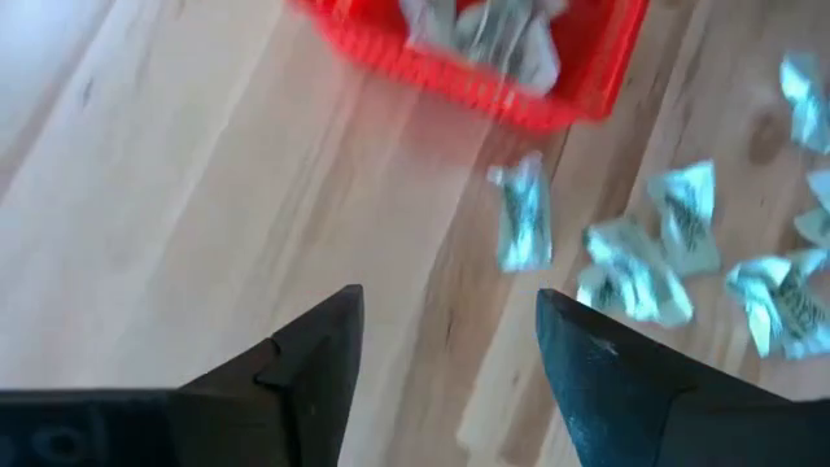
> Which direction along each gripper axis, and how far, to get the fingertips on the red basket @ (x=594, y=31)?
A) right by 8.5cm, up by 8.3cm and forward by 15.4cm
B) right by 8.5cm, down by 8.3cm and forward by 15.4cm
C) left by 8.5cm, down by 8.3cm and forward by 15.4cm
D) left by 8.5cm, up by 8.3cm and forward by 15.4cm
A
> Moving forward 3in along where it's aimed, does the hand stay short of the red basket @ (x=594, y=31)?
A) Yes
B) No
A
